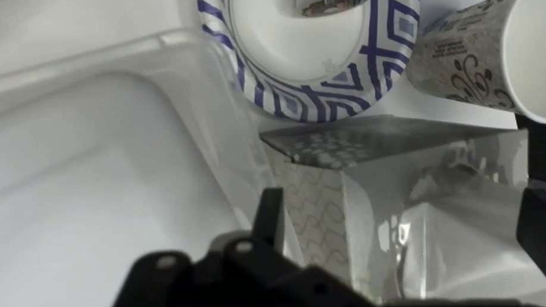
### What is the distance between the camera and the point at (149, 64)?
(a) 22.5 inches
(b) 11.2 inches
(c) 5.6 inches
b

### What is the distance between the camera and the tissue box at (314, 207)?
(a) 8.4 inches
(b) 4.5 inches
a

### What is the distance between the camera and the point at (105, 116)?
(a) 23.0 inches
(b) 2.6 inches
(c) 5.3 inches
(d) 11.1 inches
d

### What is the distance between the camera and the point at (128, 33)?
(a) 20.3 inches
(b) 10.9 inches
b

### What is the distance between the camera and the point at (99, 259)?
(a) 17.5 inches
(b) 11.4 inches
b

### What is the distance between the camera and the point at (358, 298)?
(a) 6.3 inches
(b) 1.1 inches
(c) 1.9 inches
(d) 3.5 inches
d

